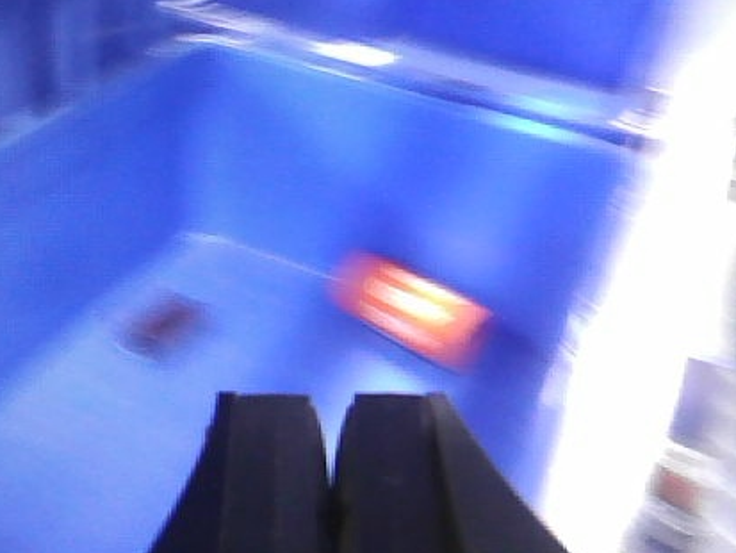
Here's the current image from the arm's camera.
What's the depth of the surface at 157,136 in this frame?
approximately 54.0cm

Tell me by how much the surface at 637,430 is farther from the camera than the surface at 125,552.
approximately 10.8cm

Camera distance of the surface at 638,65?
approximately 86.9cm

